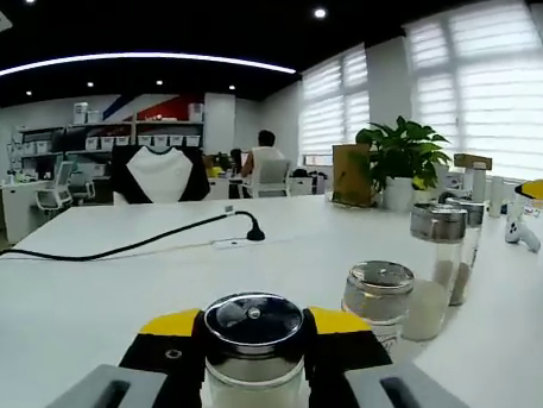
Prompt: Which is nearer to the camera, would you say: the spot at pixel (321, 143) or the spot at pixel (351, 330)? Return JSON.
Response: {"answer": "spot at pixel (351, 330)"}

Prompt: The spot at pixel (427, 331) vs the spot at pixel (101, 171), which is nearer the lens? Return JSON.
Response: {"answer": "spot at pixel (427, 331)"}

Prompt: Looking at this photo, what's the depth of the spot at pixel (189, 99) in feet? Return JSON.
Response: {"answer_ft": 15.7}

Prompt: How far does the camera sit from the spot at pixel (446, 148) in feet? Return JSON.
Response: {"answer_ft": 6.5}

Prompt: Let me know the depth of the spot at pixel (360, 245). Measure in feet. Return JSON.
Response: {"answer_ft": 1.6}

